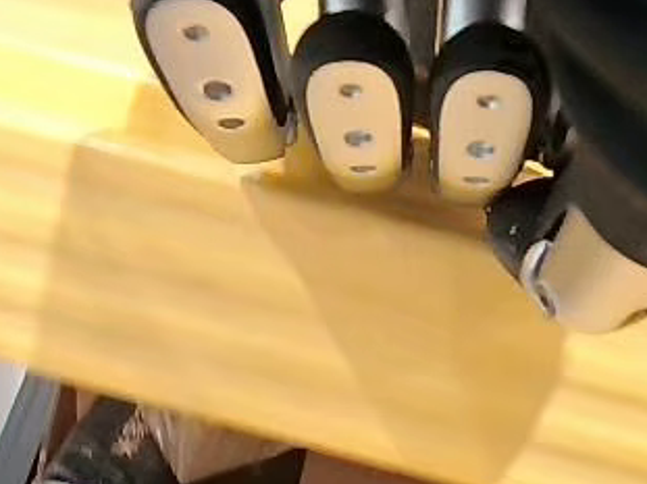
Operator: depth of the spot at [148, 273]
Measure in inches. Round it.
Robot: It's roughly 6 in from the lens.
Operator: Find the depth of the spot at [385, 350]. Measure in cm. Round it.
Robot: The spot at [385, 350] sits about 14 cm away.
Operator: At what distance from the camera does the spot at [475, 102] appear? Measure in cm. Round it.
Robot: Depth: 9 cm.
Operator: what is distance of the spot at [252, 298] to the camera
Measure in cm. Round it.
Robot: It's roughly 14 cm from the lens.
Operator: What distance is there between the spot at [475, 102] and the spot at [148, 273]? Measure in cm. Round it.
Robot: approx 9 cm
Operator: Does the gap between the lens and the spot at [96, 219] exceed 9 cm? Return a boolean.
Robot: True
